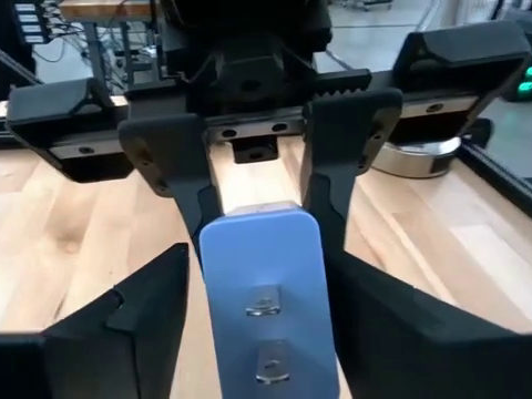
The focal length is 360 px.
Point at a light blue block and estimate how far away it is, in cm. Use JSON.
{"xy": [262, 247], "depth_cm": 8.2}
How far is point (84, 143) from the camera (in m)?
0.15
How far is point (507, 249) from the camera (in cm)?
35.3
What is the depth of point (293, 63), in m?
0.13
